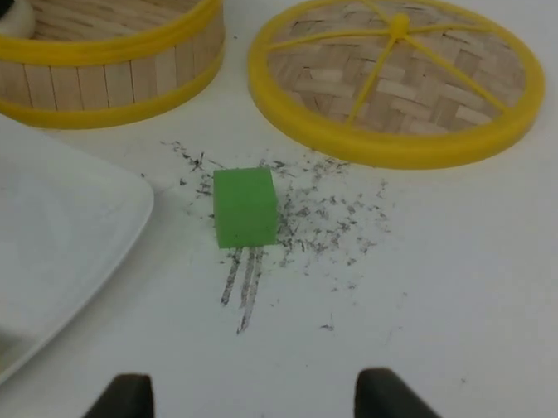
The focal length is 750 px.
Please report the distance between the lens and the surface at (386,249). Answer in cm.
about 46.0 cm
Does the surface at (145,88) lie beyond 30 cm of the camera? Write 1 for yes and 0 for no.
1
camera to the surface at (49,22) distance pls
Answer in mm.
about 580 mm
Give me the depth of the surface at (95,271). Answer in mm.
about 420 mm
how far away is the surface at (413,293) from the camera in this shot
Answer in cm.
about 43.4 cm
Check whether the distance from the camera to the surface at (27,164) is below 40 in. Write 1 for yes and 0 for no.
1
